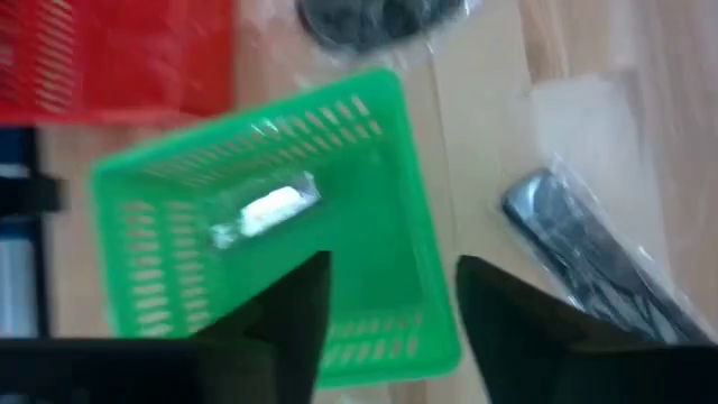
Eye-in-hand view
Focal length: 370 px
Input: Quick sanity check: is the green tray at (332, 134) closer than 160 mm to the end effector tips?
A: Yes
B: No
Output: A: Yes
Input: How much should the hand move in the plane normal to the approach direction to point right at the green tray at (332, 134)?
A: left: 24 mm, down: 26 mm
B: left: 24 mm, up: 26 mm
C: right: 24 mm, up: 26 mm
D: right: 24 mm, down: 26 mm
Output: B: left: 24 mm, up: 26 mm
